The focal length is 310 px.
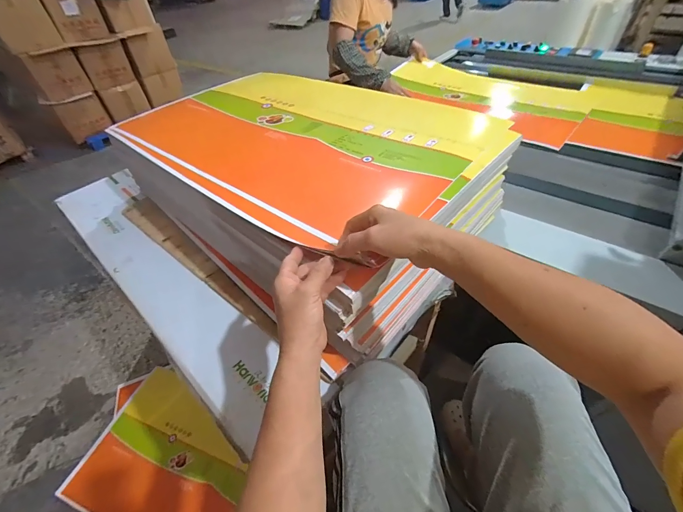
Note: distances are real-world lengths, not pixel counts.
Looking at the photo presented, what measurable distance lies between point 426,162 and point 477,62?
1.41m

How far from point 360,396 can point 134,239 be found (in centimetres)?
70.4

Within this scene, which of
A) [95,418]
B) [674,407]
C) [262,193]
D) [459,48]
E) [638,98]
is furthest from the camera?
[459,48]

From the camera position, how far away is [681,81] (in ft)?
3.64

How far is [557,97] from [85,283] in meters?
2.49

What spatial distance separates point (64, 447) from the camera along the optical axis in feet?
3.84

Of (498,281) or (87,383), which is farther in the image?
(87,383)

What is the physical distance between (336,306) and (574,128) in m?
1.12

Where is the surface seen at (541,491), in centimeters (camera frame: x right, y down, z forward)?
(23.3, 27.4, 35.9)

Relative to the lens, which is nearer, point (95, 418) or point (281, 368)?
point (281, 368)

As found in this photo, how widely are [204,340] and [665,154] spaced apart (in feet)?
4.23

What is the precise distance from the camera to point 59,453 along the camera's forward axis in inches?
45.49

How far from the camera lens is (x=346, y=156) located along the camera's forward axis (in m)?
0.60

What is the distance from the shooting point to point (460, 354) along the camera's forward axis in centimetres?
120.4

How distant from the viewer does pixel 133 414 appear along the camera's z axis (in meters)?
1.22

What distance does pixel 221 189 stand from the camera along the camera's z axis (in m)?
0.54

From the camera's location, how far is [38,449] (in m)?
1.16

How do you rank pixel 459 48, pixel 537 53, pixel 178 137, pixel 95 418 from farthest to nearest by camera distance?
pixel 459 48 → pixel 537 53 → pixel 95 418 → pixel 178 137

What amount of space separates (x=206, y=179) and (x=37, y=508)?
133.0cm

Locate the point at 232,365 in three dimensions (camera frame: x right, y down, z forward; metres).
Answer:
(-0.186, 0.188, 0.530)

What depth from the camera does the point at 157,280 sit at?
70.6cm

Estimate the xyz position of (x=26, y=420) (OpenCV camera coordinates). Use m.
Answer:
(-1.259, 0.661, 1.240)

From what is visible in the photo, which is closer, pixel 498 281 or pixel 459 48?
pixel 498 281
